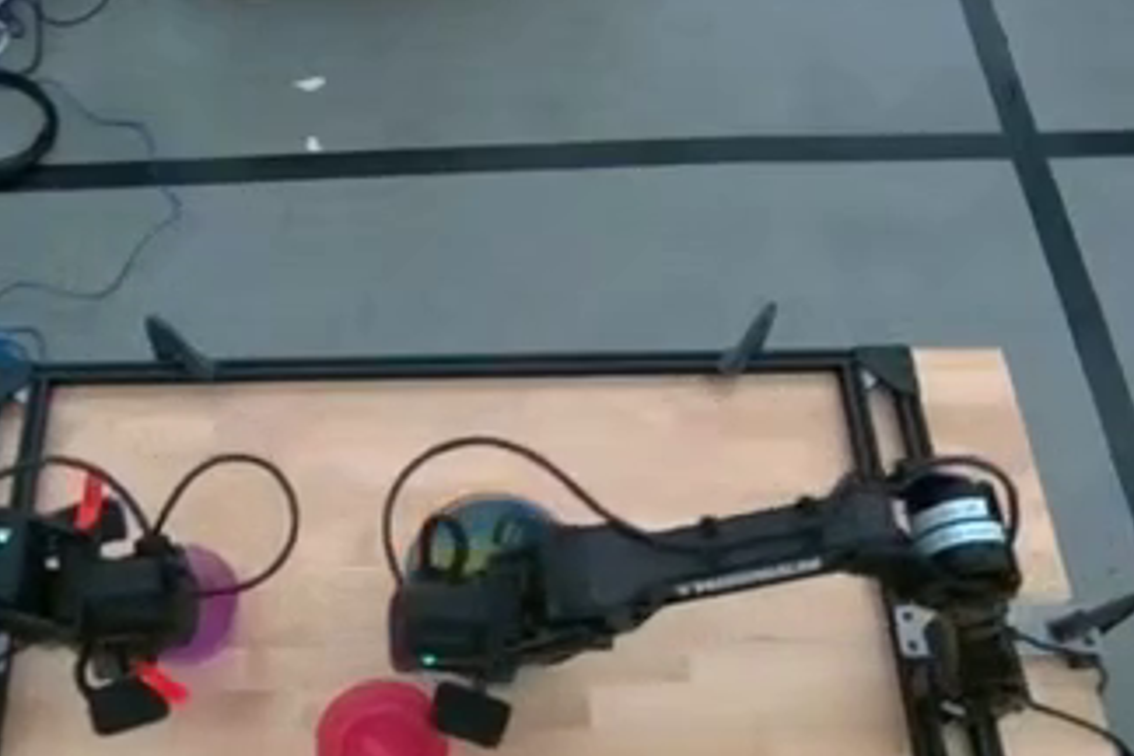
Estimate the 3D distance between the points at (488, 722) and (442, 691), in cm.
4.3
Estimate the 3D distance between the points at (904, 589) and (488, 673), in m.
0.32
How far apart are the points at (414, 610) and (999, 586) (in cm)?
36.7
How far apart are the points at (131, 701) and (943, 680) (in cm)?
65.1
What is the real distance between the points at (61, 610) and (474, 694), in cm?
31.4
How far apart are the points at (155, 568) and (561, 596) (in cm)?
27.6
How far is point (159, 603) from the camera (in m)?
0.76
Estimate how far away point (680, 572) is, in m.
0.70
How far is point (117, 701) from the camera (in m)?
0.87
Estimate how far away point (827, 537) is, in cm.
67.3
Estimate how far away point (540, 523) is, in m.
0.89
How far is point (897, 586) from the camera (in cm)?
69.5
